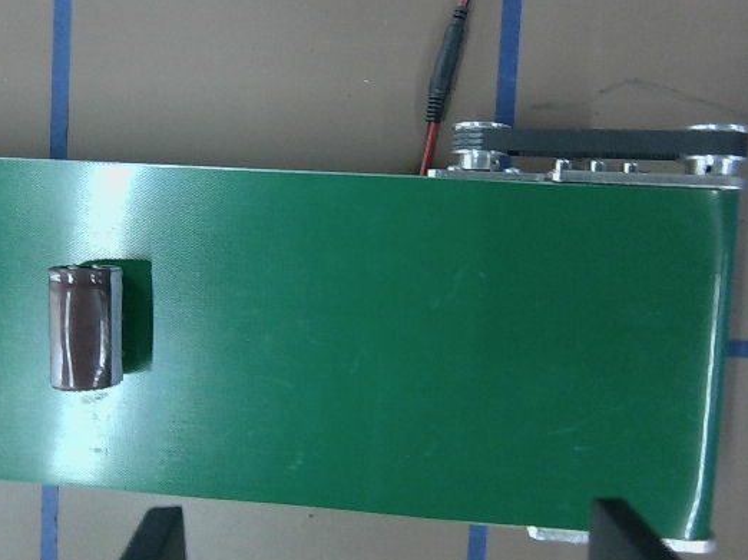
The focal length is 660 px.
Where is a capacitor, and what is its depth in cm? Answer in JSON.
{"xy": [86, 292], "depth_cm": 28.4}
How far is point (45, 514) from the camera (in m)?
0.380
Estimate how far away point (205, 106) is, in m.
0.354
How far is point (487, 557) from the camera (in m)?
0.360
